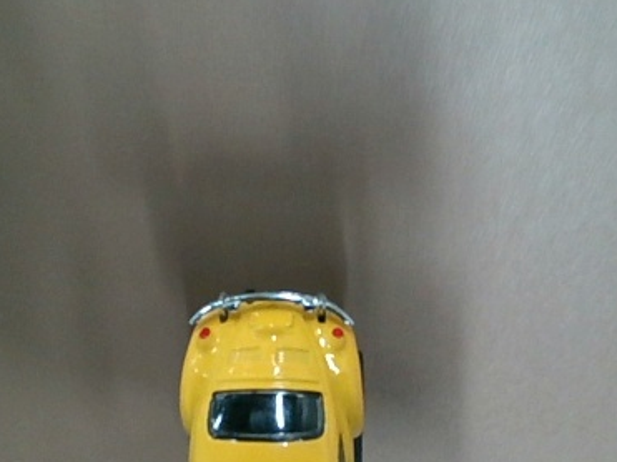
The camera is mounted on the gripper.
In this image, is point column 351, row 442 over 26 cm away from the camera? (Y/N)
N
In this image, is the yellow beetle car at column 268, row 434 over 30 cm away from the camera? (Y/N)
N
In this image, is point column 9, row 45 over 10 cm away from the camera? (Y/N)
Y
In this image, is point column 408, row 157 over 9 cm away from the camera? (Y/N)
Y
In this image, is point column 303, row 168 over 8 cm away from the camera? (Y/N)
Y
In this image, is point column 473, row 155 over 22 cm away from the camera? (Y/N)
N
